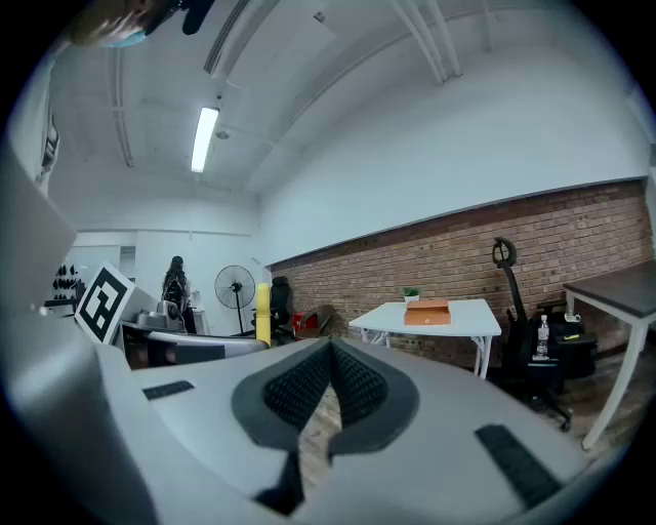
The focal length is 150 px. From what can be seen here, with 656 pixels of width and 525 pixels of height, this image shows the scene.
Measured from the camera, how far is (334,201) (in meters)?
1.85

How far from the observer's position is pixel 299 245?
2360mm

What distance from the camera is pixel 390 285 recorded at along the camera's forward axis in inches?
60.04

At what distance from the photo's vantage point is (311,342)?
99mm

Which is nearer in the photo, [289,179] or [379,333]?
[379,333]

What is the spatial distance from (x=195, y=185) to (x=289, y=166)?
2086 millimetres

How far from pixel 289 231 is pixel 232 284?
149.4 cm

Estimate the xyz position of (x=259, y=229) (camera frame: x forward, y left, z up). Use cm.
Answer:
(342.9, 166.1, 75.7)

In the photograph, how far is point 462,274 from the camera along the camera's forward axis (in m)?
1.06

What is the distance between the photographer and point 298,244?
2.37 metres

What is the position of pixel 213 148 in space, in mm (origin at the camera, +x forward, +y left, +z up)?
(1865, 1930, 1873)

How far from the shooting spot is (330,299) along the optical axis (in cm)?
210.2

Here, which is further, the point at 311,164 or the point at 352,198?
the point at 311,164

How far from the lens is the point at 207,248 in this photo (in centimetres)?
259.5

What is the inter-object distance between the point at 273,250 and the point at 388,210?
2.34m

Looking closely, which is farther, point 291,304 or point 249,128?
point 291,304

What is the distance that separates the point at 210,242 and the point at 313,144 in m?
2.65
